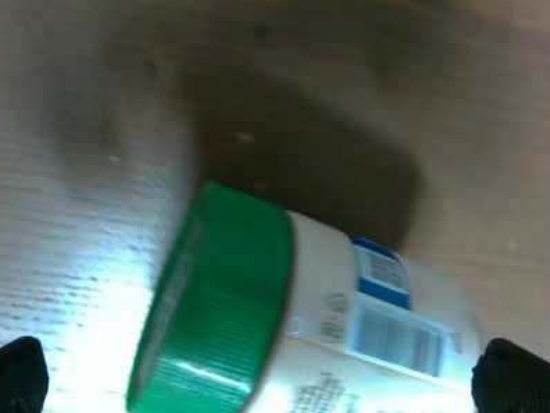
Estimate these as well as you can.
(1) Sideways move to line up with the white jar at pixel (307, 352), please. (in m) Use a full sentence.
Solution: Taken left-right from the claw, the white jar at pixel (307, 352) is located 0.012 meters to the right.
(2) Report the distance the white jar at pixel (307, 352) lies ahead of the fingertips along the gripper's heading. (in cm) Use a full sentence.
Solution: Moving straight along its axis, the tool tip reaches the level of the white jar at pixel (307, 352) after 0.7 centimeters.
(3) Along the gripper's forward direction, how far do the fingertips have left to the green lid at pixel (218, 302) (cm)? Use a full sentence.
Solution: The gripper's remaining advance to be level with the green lid at pixel (218, 302) is 1.1 centimeters.
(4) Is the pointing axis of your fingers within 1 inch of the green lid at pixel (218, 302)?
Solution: Yep.
